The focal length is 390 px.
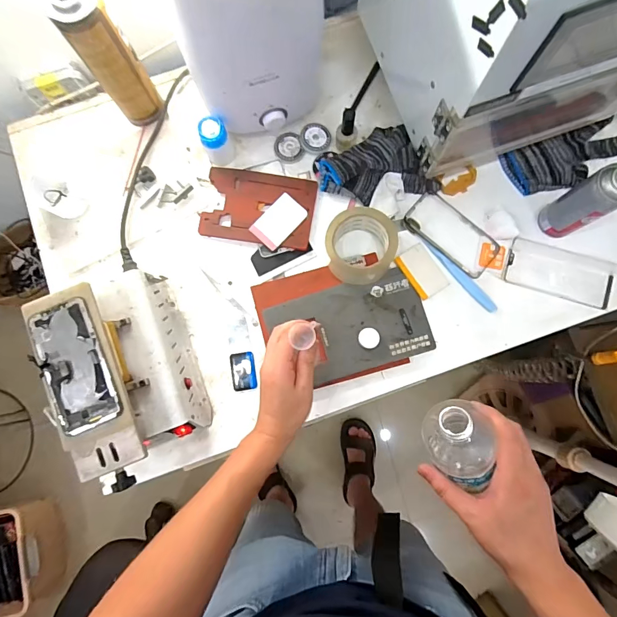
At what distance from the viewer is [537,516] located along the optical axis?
1.133ft

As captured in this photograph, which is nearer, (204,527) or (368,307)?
(204,527)

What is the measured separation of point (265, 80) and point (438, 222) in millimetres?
308

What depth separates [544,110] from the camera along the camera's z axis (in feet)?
1.98

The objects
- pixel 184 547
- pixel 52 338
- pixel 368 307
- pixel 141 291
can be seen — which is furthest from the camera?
pixel 368 307

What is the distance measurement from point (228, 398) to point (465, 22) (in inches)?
20.33

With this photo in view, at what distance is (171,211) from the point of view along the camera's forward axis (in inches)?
23.51

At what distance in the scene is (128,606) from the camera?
0.31 m

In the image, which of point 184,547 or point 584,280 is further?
point 584,280

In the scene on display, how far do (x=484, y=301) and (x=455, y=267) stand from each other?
65 millimetres

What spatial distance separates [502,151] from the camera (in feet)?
1.96

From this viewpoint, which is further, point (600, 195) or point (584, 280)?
point (584, 280)

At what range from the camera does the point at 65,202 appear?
0.59 meters

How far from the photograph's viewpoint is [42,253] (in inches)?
23.34

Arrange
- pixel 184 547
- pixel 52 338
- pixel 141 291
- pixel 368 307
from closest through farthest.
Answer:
pixel 184 547 < pixel 52 338 < pixel 141 291 < pixel 368 307

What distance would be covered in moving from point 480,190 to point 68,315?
0.58 metres

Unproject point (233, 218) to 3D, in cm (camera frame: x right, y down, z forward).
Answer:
(-11.3, -13.6, 59.5)

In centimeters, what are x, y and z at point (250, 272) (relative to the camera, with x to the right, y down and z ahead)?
(-8.7, -5.4, 59.1)

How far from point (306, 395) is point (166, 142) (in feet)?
1.46

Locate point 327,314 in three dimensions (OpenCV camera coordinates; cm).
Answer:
(2.7, 0.9, 57.2)

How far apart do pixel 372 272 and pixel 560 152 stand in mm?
344

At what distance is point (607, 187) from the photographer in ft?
1.52

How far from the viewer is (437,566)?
0.58 metres
